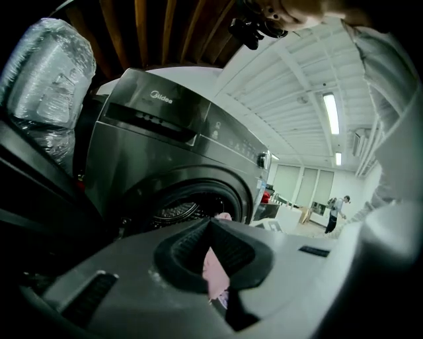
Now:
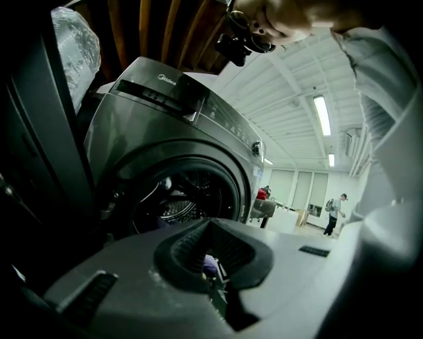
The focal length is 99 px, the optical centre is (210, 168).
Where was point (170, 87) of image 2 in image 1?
[165, 106]
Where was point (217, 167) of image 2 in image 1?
[219, 187]
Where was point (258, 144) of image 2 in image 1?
[264, 156]
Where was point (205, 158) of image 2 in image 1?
[207, 180]
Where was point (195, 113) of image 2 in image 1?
[196, 136]
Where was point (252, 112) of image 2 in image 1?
[259, 107]
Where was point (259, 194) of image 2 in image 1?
[262, 197]
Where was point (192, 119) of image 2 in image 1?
[192, 143]
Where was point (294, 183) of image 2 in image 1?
[299, 180]
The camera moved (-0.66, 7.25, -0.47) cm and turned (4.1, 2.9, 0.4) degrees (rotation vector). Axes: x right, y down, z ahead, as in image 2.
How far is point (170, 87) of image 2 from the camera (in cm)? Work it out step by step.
In image 1: (165, 106)
Lens distortion: too large to triangulate
Depth ≈ 17.2 cm
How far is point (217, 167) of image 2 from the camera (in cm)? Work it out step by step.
In image 1: (219, 187)
Lens distortion: small
Corrected for the turn = (219, 187) rotated by (-4.1, -2.9, -0.4) degrees = (214, 194)
Disparity in y = 194 − 167 = 27 px
Pixels from centre = 194 − 168 = 26 px
Depth = (focal length × move down − pixels from centre × move ahead) / disparity = (99 × 7.25 − 26 × (-0.47)) / 27 = (717.75 − (-12.22)) / 27 = 729.97 / 27 = 27.0 cm
